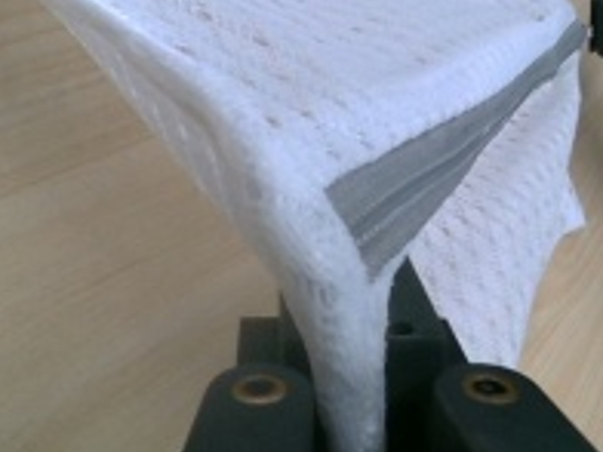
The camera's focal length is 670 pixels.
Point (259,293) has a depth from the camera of eighteen centimetres.
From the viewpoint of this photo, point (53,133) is fifteen centimetres away.
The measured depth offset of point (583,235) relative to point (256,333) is twenty-five centimetres.
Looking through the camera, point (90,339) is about fourteen centimetres away.
